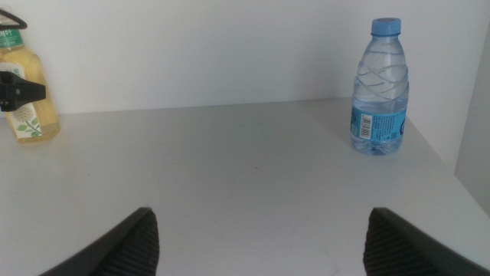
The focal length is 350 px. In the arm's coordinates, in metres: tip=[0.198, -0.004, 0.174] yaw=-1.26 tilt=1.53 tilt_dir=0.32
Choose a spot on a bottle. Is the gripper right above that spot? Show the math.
Bottle: at (380, 96)
Spot straight below the gripper: below the image
Gap right in the image: about 0.146 m
Gap up in the image: about 0.301 m
Image right, in the arm's axes = (cos(yaw), sin(yaw)) = (cos(-1.26), sin(-1.26)) = (0.306, -0.952)
Image up, in the arm's axes = (-sin(yaw), cos(yaw)) = (0.952, 0.306)
Move = gap right * image right + gap up * image up = 0.146 * (0.306, -0.952) + 0.301 * (0.952, 0.306) = (0.331, -0.047) m
New position = tip + move = (0.198, -0.004) + (0.331, -0.047) = (0.529, -0.051) m
Distance to move = sqrt(0.331^2 + (-0.047)^2) = 0.334 m
Lined up (within 0.02 m)? 0.334 >= 0.02, so no
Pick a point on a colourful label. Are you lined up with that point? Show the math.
Colourful label: at (377, 127)
Spot straight below the gripper: below the image
Gap right in the image: about 0.143 m
Gap up in the image: about 0.297 m
Image right, in the arm's axes = (cos(yaw), sin(yaw)) = (cos(-1.26), sin(-1.26)) = (0.306, -0.952)
Image up, in the arm's axes = (-sin(yaw), cos(yaw)) = (0.952, 0.306)
Move = gap right * image right + gap up * image up = 0.143 * (0.306, -0.952) + 0.297 * (0.952, 0.306) = (0.327, -0.045) m
New position = tip + move = (0.198, -0.004) + (0.327, -0.045) = (0.525, -0.049) m
Distance to move = sqrt(0.327^2 + (-0.045)^2) = 0.330 m
Lined up (within 0.02 m)? 0.330 >= 0.02, so no
